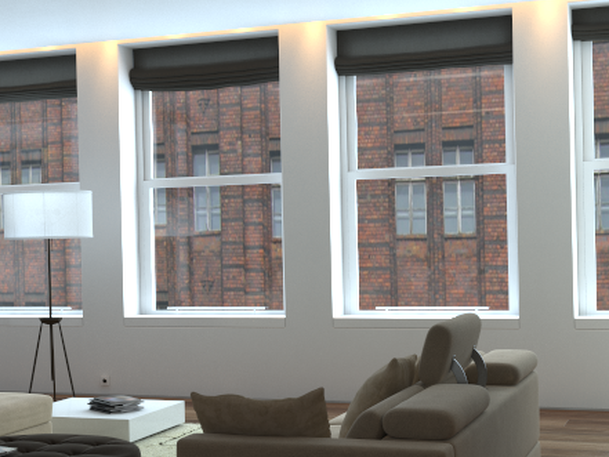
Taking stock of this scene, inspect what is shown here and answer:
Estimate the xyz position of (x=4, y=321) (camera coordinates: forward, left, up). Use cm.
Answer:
(1068, 266, -82)

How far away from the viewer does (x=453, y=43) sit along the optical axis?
32.1ft

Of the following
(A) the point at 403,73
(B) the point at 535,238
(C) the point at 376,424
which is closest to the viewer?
(C) the point at 376,424

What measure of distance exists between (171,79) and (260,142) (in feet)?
3.09

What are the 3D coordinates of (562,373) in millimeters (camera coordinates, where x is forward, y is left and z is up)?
(9238, -1899, -1074)

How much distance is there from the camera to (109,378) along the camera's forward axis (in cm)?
1037

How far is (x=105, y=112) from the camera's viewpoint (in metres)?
10.4

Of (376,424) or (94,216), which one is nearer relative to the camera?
(376,424)

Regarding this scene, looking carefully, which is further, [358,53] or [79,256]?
[79,256]

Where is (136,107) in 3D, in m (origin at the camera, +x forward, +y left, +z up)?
(10.65, 1.47, 1.06)

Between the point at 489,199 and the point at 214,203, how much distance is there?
7.58 feet

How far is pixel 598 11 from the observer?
944cm

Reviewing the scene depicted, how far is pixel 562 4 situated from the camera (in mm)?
9237

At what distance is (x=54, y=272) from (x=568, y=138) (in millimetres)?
4630

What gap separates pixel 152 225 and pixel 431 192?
2.45 meters

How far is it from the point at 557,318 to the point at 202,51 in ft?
12.1

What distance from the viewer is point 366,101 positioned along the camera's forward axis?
10068mm

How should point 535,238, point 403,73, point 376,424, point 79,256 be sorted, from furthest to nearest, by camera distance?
point 79,256, point 403,73, point 535,238, point 376,424

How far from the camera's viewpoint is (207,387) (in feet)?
33.1

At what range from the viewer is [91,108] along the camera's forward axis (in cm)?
1042

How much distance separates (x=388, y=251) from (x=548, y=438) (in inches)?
97.5

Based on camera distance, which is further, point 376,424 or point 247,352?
point 247,352

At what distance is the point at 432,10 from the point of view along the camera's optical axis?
367 inches
